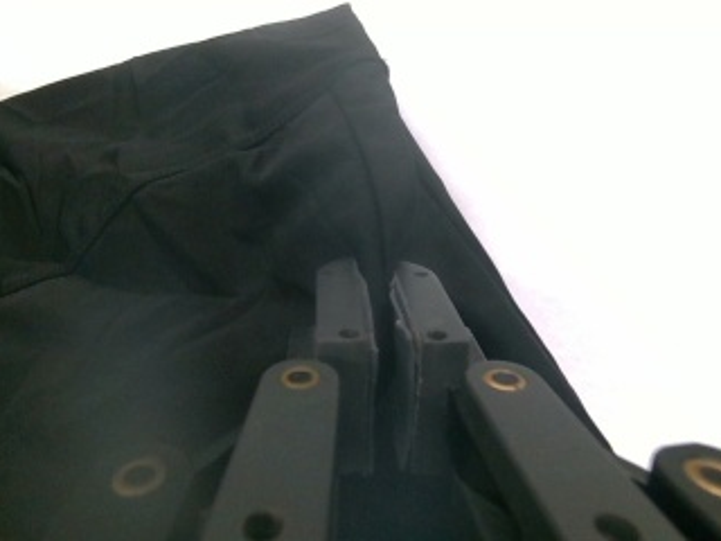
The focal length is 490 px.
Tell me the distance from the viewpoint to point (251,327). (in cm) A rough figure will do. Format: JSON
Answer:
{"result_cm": 15}
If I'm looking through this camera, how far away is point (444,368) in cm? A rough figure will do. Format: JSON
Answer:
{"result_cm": 8}
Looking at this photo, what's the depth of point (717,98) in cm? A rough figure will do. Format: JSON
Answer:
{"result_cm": 19}
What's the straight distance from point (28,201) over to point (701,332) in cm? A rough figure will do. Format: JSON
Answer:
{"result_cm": 24}
